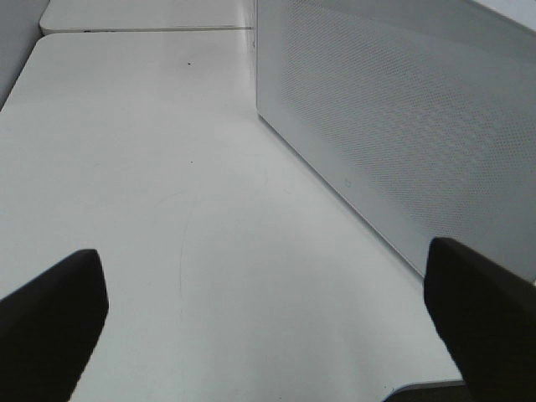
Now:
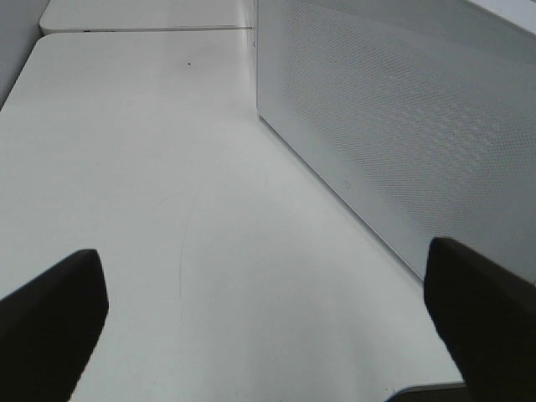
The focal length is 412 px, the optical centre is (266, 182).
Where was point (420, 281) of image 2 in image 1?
[422, 280]
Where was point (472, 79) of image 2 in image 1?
[474, 79]
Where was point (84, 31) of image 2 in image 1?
[84, 31]
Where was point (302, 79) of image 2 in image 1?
[303, 80]
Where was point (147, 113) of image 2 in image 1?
[147, 113]
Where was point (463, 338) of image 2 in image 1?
on the gripper
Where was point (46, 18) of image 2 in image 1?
[46, 17]
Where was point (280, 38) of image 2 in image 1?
[281, 39]
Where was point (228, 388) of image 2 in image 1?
[229, 387]
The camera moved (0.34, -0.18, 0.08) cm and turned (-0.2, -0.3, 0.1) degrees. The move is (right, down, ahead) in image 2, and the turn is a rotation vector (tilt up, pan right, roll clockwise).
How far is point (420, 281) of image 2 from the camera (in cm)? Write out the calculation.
Match in image 1: (422, 280)
Lens distortion: small
Without the rotation = (422, 280) rotated by (0.2, 0.3, -0.1) degrees = (425, 278)
Shift in x = 425 − 420 = 5 px, too small to triangulate
Depth by eye ≈ 40.4 cm
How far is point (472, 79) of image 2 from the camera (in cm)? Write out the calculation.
Match in image 1: (474, 79)
Lens distortion: small
Without the rotation = (474, 79) rotated by (0.2, 0.3, -0.1) degrees = (477, 77)
Shift in x = 477 − 472 = 5 px, too small to triangulate
Depth by eye ≈ 26.4 cm
